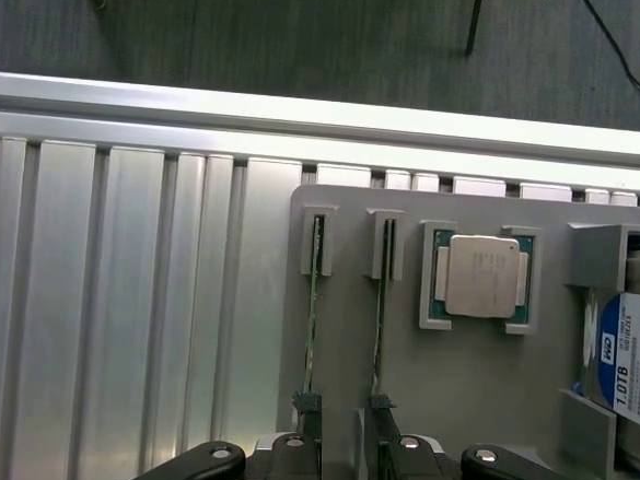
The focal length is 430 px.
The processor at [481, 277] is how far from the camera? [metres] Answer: 0.228 m.
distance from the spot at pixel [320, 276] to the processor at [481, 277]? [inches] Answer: Best guess: 3.4 in.
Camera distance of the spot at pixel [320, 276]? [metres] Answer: The depth is 0.240 m.
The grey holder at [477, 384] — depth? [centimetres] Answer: Looks like 24.0 cm.
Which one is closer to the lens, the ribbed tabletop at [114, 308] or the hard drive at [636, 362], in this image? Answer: Closer: the hard drive
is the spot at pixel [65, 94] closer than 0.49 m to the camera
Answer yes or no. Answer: Yes.
